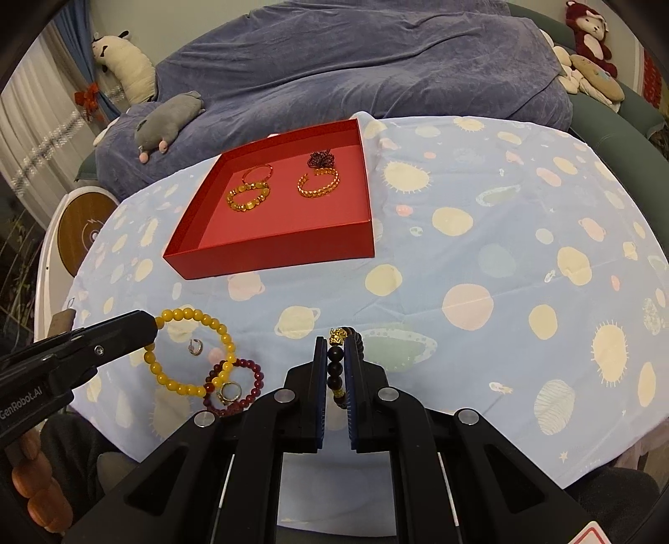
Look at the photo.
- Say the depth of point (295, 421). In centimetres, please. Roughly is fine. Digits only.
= 7
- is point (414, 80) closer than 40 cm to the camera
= no
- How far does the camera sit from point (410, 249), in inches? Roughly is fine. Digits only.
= 10
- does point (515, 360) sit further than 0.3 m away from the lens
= no
